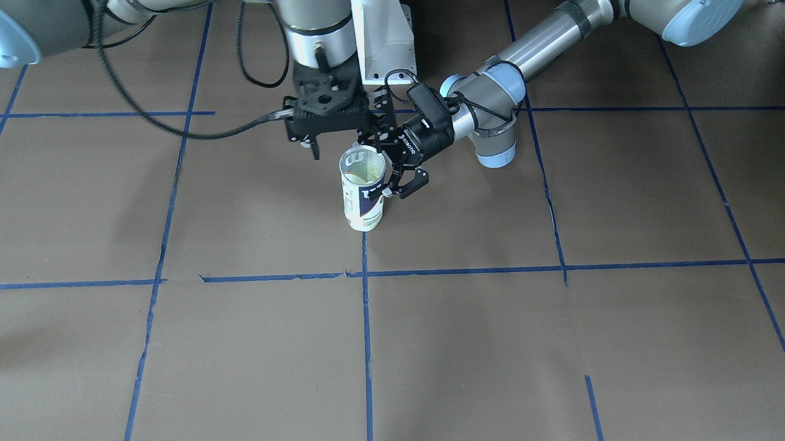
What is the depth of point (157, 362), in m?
0.751
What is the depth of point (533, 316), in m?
0.814
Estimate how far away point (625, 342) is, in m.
0.803
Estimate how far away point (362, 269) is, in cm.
83.7
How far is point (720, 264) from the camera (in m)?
0.881
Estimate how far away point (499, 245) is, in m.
0.874
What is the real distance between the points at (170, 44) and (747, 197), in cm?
140.2
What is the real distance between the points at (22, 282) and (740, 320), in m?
1.373
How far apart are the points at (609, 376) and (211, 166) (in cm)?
89.6
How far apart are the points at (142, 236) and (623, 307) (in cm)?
95.8
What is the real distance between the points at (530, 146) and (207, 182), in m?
0.717
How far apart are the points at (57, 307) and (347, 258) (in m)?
0.535
